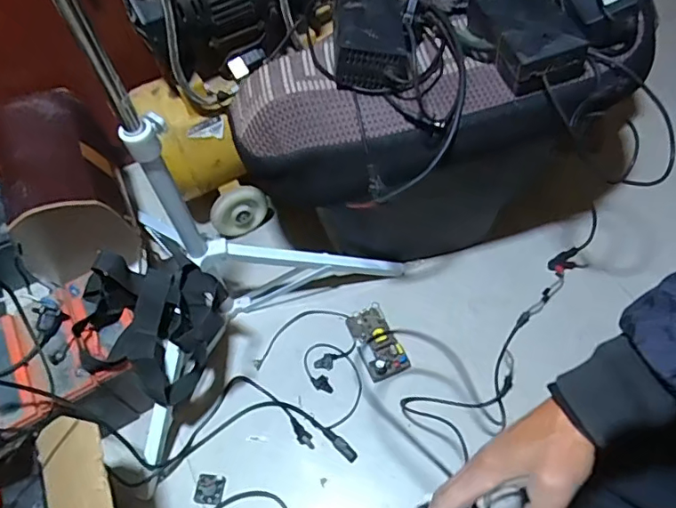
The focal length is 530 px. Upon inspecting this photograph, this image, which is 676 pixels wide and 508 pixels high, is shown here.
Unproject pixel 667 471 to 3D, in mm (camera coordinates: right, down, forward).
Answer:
(318, 210, 501)

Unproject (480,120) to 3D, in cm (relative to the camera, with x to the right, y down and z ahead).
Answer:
(19.0, -17.7, 69.7)

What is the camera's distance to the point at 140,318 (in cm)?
75.5

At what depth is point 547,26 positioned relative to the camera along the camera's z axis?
2.162 feet

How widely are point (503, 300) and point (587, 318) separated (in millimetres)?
139

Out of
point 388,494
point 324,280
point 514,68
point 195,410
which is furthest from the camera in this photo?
point 324,280

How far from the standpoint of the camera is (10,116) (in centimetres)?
85.4

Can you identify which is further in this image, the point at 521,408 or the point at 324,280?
the point at 324,280

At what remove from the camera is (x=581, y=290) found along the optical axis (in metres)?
0.91

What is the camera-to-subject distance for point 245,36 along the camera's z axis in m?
0.83

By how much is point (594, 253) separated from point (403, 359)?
43.7 cm

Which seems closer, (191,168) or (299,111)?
(299,111)

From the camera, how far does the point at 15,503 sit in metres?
0.61

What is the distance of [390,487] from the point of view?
77.4 centimetres

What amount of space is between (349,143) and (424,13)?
0.746 feet

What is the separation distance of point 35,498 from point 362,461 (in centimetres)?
42.7

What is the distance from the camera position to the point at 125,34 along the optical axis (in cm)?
91.4

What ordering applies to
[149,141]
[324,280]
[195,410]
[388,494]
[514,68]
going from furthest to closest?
1. [324,280]
2. [195,410]
3. [388,494]
4. [514,68]
5. [149,141]

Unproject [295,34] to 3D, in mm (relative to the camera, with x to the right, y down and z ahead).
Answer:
(-68, -354, 855)

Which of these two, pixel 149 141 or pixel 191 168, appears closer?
pixel 149 141

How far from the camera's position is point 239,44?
2.748ft

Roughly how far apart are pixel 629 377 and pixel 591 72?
1.560 ft

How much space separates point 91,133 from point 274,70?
1.295ft
